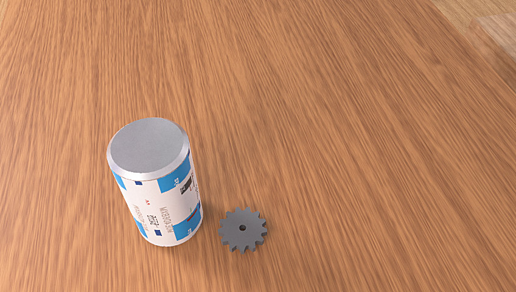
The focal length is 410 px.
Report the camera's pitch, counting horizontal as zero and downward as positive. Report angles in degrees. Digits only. 51
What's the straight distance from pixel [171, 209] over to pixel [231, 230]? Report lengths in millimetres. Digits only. 79
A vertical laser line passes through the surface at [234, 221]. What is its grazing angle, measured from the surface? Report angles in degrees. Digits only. 90
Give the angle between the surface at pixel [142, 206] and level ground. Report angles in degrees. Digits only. 90
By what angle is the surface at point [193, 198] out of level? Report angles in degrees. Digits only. 90
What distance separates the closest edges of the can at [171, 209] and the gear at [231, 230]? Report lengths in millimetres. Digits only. 18
